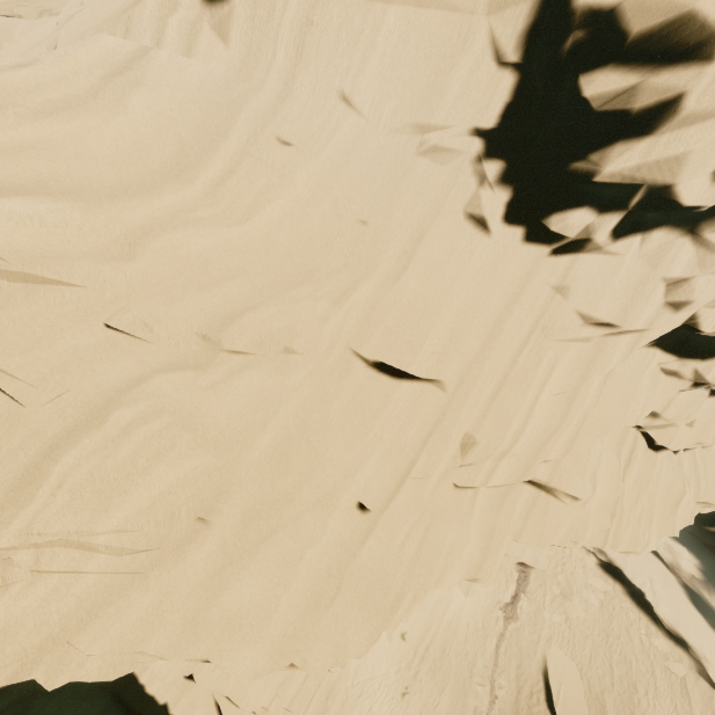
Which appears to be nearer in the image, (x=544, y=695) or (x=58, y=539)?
(x=58, y=539)

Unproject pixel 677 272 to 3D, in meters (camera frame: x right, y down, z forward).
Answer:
(6.82, -1.80, 7.91)

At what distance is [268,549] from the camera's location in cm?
618

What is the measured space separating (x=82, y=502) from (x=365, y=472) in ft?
14.6

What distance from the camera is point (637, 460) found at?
1218 centimetres

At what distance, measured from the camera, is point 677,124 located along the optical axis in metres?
6.30

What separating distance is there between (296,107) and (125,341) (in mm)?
5274

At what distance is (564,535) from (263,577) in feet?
24.8

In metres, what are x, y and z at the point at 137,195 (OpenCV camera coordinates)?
(-3.36, -2.47, 5.65)

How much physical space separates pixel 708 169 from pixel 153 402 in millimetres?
10121

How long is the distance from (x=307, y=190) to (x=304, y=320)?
2.59 metres

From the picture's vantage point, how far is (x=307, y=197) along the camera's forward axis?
7.22 meters

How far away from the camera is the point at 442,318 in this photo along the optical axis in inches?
306

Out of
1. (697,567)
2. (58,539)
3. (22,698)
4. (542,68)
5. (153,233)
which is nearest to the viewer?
(58,539)

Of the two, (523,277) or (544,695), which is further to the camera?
(544,695)

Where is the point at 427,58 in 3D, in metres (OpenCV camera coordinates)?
(1.33, -5.72, 7.10)

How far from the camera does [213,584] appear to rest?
5.71 m

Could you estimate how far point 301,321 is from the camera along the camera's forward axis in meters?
6.77

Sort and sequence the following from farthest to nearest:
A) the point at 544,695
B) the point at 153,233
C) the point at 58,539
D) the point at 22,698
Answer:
the point at 544,695 > the point at 22,698 > the point at 153,233 > the point at 58,539

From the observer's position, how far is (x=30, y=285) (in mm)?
4728

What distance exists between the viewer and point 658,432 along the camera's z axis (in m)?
12.8

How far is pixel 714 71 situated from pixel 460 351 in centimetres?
592
